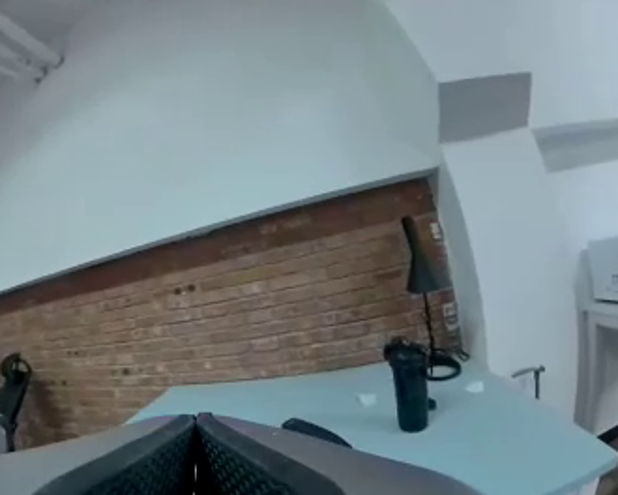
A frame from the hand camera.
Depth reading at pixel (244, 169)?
108.1 centimeters.
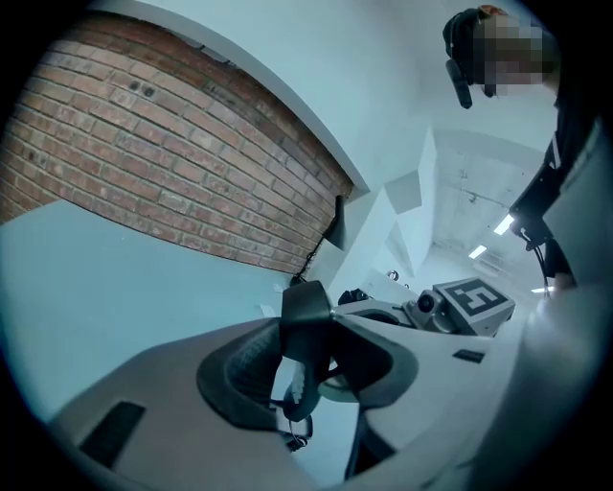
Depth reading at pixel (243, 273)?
56.2 centimeters.
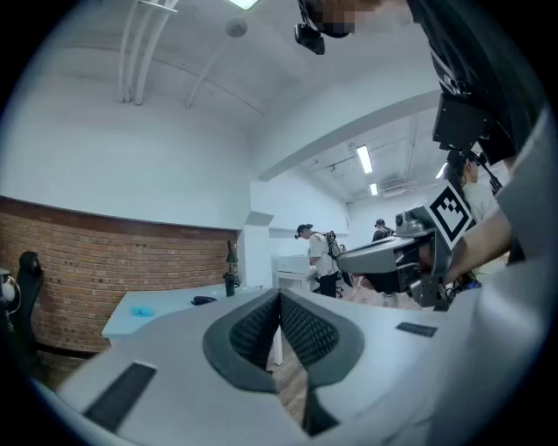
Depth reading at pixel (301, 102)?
132.0 centimeters.
